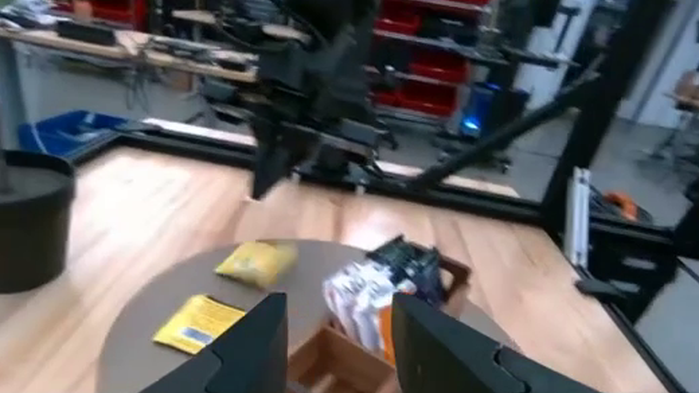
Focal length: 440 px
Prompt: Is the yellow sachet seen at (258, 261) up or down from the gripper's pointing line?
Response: down

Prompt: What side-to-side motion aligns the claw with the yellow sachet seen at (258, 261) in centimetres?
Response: left: 5.8

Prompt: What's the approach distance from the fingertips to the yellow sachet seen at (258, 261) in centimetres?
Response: 34.0

